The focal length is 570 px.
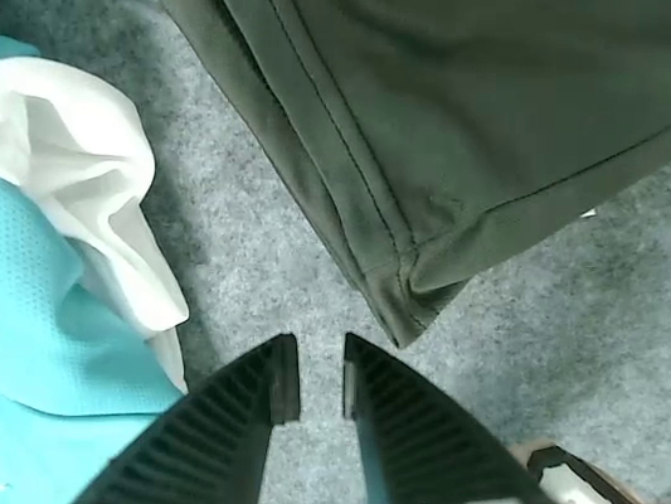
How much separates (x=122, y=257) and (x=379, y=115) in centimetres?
9.1

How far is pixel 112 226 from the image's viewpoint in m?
0.159

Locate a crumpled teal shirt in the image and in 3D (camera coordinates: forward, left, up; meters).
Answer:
[9, 329], at (0.134, 0.077, -0.018)

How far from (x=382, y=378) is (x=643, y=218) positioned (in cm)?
13.8

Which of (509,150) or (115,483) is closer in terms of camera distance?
(115,483)

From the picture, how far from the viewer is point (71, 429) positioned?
0.158 metres

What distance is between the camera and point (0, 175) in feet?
0.409

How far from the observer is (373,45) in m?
0.177

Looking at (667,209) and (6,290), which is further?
(667,209)

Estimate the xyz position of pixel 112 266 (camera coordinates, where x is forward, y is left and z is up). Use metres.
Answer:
(0.163, 0.064, -0.004)

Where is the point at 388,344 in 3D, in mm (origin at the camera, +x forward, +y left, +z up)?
(219, -20, -36)

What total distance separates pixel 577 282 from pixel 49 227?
0.176m

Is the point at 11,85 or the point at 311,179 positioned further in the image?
the point at 311,179

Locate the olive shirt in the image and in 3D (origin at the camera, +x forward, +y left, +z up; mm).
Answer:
[499,103], at (185, -53, 48)

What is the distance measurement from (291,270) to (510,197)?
0.265ft

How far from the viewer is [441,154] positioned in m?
0.190

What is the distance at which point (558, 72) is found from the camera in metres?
0.182

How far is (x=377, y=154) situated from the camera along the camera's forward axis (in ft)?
0.624

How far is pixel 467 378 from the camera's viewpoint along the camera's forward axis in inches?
8.94
